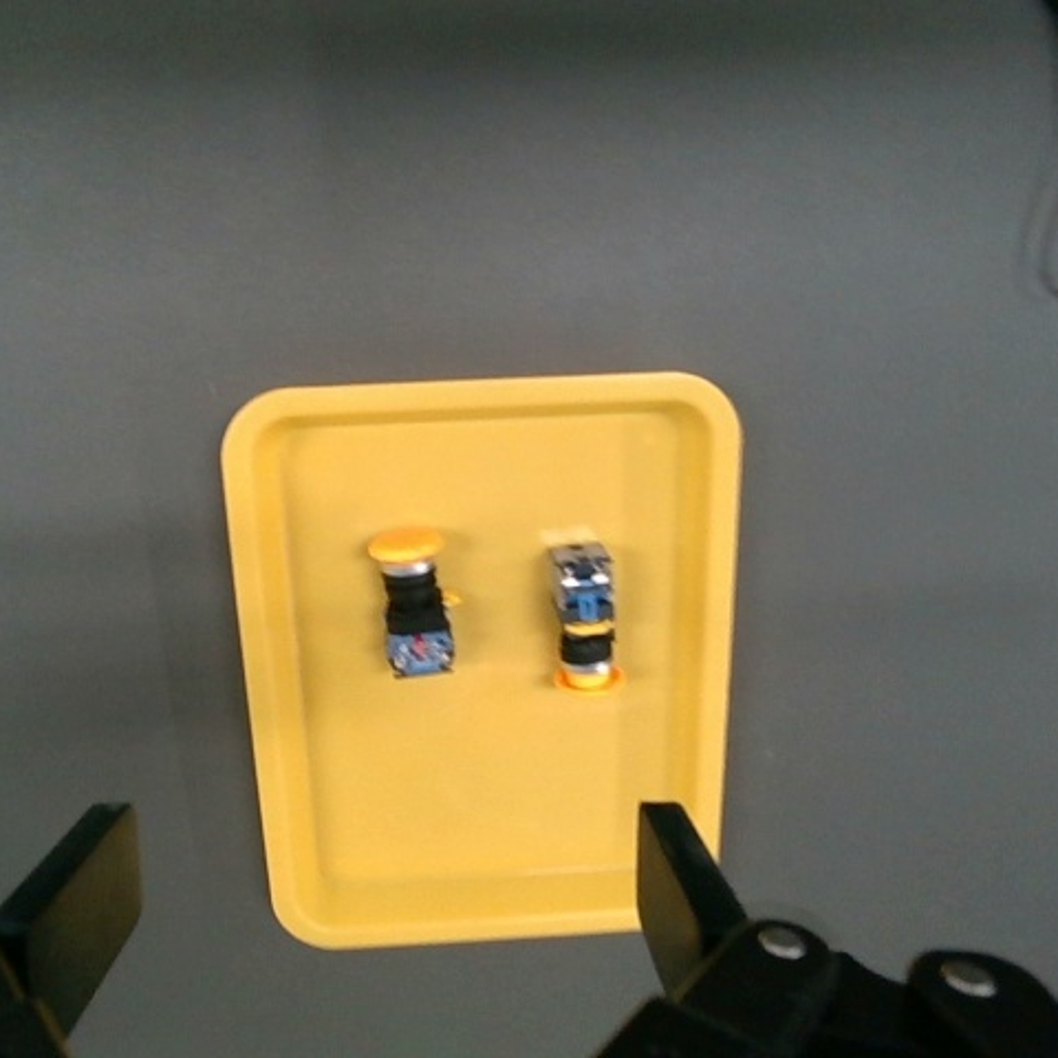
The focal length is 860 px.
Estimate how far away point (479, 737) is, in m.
0.508
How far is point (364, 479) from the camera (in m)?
0.466
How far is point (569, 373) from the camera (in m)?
0.456
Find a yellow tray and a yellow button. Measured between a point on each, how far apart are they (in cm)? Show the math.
Yellow tray: at (457, 805), depth ≈ 51.8 cm
Yellow button: at (400, 545), depth ≈ 44.6 cm
Offset in the image plane ≈ 16.3 cm
Depth offset = 51.8 - 44.6 = 7.2 cm
Distance = √(offset in the image plane² + depth offset²) = √(16.3² + 7.2²) = 17.8 cm
